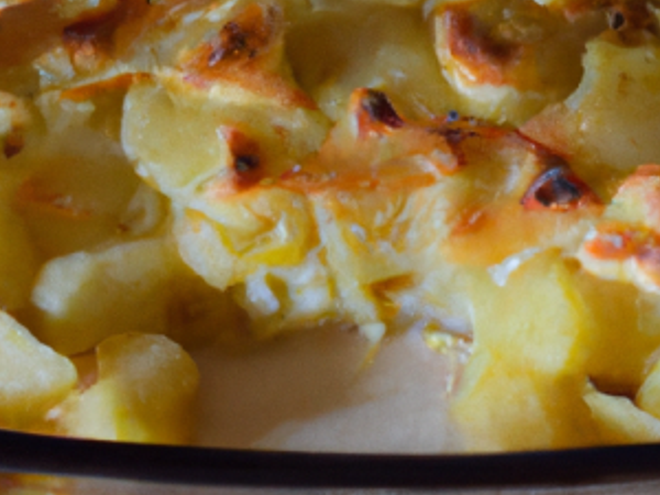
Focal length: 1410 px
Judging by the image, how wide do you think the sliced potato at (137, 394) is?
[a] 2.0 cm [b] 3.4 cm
b
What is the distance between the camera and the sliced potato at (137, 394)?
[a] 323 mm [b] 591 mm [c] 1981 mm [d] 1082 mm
a
